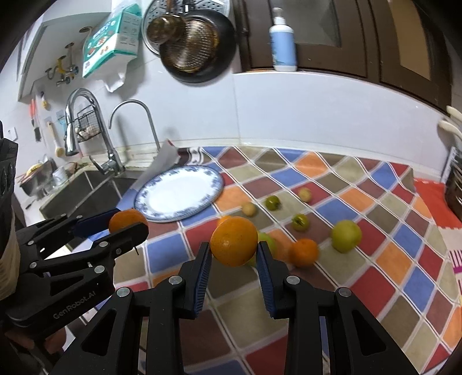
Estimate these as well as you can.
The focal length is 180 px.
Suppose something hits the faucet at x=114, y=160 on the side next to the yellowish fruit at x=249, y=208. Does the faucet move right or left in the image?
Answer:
Left
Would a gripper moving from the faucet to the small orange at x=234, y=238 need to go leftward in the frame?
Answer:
No
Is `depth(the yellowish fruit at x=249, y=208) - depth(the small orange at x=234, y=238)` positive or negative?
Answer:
Positive
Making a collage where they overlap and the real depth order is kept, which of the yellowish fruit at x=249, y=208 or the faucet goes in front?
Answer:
The yellowish fruit
